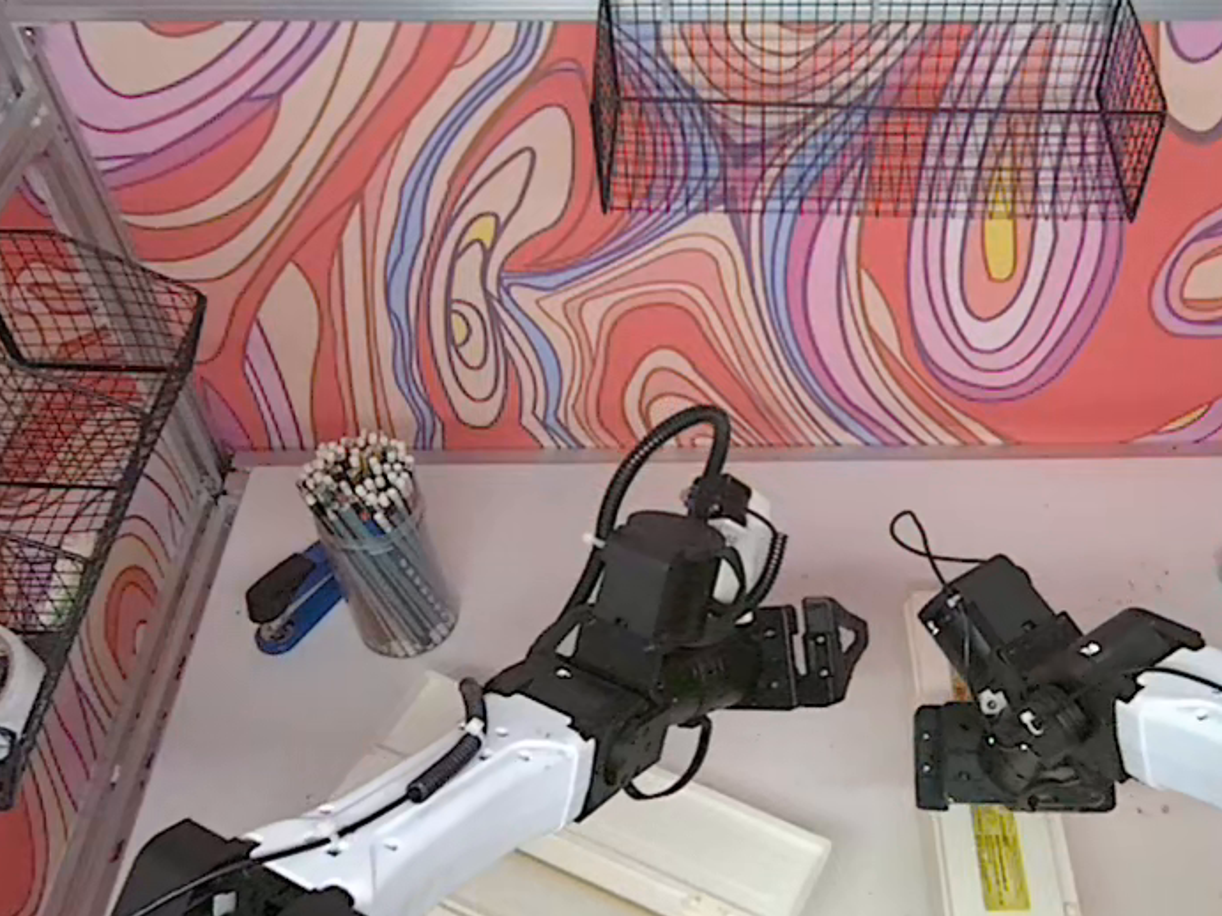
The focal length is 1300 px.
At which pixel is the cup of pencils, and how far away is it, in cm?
(365, 490), 95.3 cm
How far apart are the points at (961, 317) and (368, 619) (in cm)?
57.5
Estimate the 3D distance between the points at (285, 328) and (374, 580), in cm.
29.4
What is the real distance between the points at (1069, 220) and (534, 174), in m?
0.445
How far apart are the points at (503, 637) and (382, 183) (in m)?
0.382
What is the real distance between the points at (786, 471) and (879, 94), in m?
0.380
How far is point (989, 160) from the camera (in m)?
1.040
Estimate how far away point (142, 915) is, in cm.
47.4
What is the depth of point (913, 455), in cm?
126.3
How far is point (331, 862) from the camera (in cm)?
50.2
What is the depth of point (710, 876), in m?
0.879
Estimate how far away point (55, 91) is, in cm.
96.3
